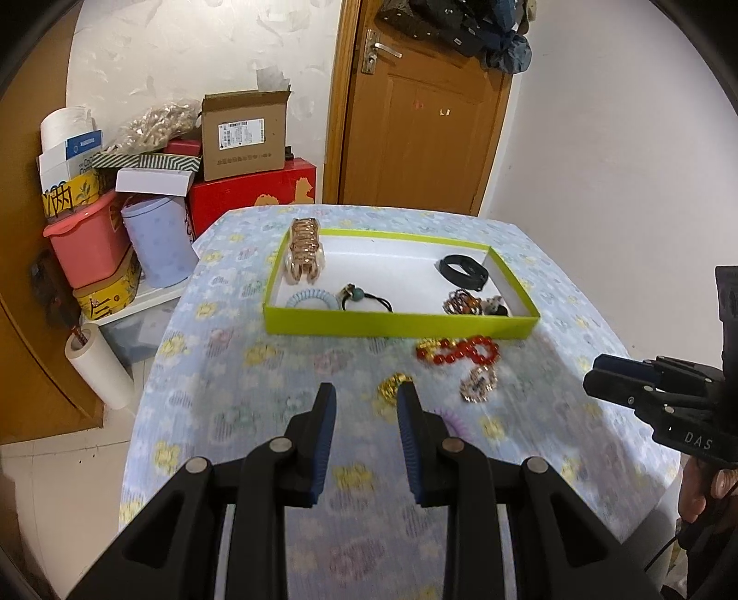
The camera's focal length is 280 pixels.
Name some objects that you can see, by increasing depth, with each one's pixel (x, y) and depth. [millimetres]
1. red bead bracelet: [444, 351], 256 mm
2. light blue coil bracelet: [328, 298], 284 mm
3. black bracelet: [350, 291], 286 mm
4. black bracelet: [476, 276], 349 mm
5. green and white tray: [400, 268], 351 mm
6. brown cardboard box: [244, 132], 613 mm

